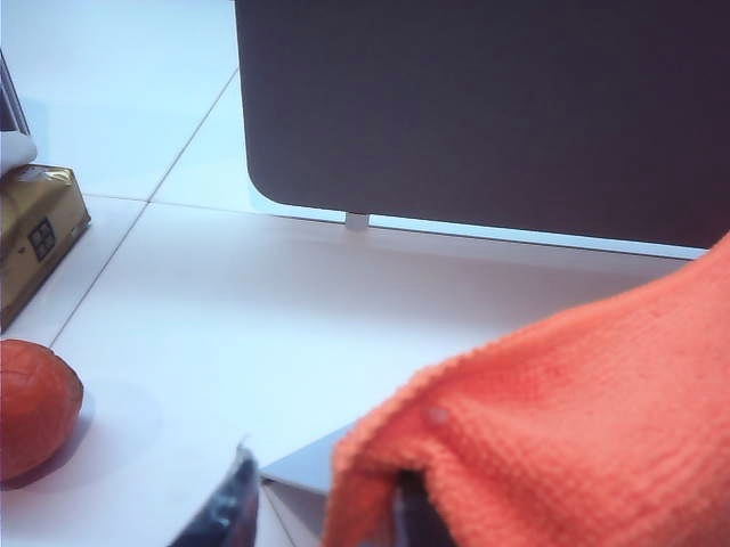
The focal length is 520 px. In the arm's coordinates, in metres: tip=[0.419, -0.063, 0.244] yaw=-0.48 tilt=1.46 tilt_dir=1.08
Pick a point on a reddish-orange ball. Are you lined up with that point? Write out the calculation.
Reddish-orange ball: at (34, 403)
Where the gripper would land if lowered straight down: (324, 482)
Error right in the picture ≈ -0.153 m
Error up in the picture ≈ 0.119 m
Picture right, in the arm's axes = (cos(yaw), sin(yaw)) = (cos(-0.48), sin(-0.48)) = (0.887, -0.462)
Picture up, in the arm's axes = (-sin(yaw), cos(yaw)) = (0.462, 0.887)
Move = error right * picture right + error up * picture up = -0.153 * (0.887, -0.462) + 0.119 * (0.462, 0.887) = (-0.081, 0.176) m
Target = tip + move = (0.419, -0.063) + (-0.081, 0.176) = (0.338, 0.113) m
Length of the move = sqrt((-0.081)^2 + 0.176^2) = 0.194 m
Lined up (within 0.02 m)? 0.194 >= 0.02, so no
